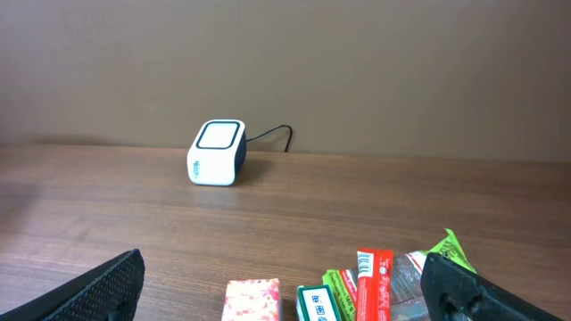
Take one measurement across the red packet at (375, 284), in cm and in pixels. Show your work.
Physical size: about 2.9 cm
Edge pixels: (358, 284), (390, 285)
Size in the image = sqrt((390 - 358)^2 + (285 - 284)^2) = 32 px
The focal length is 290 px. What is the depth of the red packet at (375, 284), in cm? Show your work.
Depth = focal length * physical size / size in the image = 290 * 2.9 / 32 = 26.3 cm
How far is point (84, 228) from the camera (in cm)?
42.5
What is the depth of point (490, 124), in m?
0.54
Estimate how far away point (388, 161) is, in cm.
57.8
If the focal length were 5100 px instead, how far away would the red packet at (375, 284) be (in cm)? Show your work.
Depth = focal length * physical size / size in the image = 5100 * 2.9 / 32 = 462.2 cm
